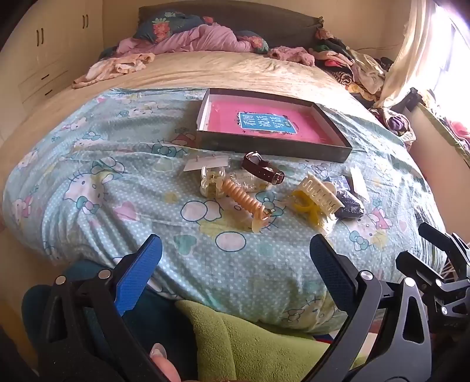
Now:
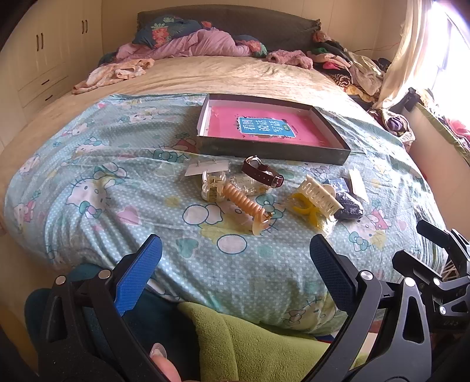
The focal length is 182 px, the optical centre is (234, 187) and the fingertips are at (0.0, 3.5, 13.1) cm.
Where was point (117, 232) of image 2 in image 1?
[114, 228]
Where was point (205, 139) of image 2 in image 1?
[205, 134]
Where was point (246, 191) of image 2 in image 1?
[246, 188]
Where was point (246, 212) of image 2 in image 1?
[246, 209]
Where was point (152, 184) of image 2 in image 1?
[150, 180]
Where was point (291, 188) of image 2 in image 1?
[292, 185]
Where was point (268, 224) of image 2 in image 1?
[268, 221]
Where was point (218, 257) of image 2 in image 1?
[216, 254]
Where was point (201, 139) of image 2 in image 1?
[201, 134]
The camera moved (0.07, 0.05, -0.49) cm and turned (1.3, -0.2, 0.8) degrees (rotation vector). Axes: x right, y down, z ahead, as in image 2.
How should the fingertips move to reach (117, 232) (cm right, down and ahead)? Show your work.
Same point in image 1: (114, 228)
Lens distortion: too large to triangulate
Depth ≈ 19.5 cm
Right of the camera ≈ -15.4 cm
Down from the camera ≈ 5.9 cm
From the fingertips = (right, down, depth) - fingertips = (-15.4, 5.9, 19.5) - (0.0, 3.5, 13.1) = (-15.4, 2.4, 6.4) cm
Is that point where the fingertips would close? no
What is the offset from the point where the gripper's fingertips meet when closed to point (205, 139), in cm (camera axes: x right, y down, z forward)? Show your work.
Same point in image 1: (205, 134)
Lens distortion: small
Corrected for the turn = (205, 134) rotated by (-1.3, 0.2, -0.8) degrees = (205, 139)
Parallax in x = 205 - 205 = 0 px, too small to triangulate
Depth ≈ 28.0 cm
Right of the camera ≈ -4.6 cm
Down from the camera ≈ -7.6 cm
From the fingertips = (right, down, depth) - fingertips = (-4.6, -7.6, 28.0) - (0.0, 3.5, 13.1) = (-4.6, -11.1, 14.9) cm
Is that point where the fingertips would close? no
